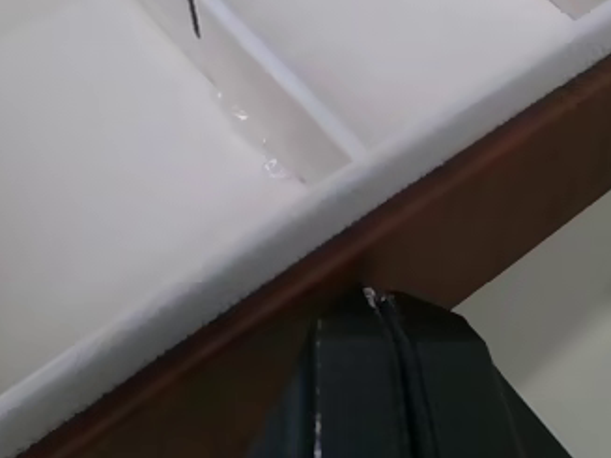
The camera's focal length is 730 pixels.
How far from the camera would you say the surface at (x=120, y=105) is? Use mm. Close to 166 mm.
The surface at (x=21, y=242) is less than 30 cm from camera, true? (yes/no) Yes
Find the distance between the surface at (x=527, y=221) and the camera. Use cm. Around 13.6 cm.
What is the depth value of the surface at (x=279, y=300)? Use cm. Its depth is about 9.1 cm.
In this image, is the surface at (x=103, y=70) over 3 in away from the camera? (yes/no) Yes
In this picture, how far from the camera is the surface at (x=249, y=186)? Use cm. Depth: 15.3 cm.
